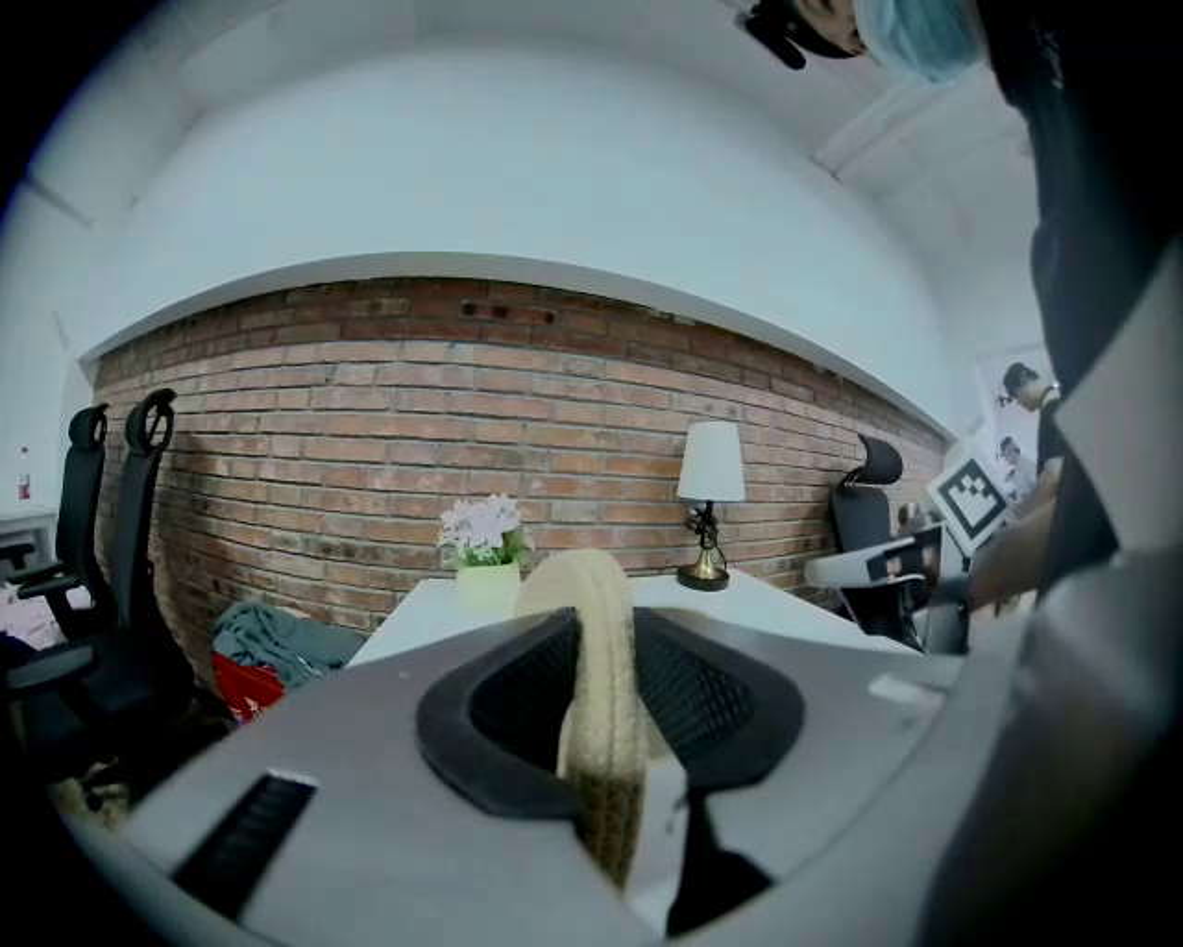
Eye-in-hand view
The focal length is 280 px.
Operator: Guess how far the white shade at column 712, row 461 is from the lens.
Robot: 0.589 m.
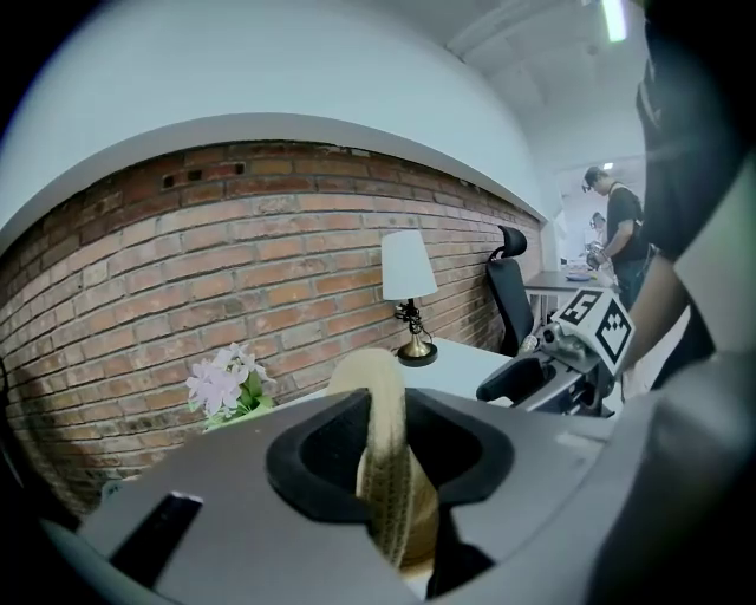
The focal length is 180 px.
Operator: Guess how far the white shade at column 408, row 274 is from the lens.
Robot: 0.454 m.
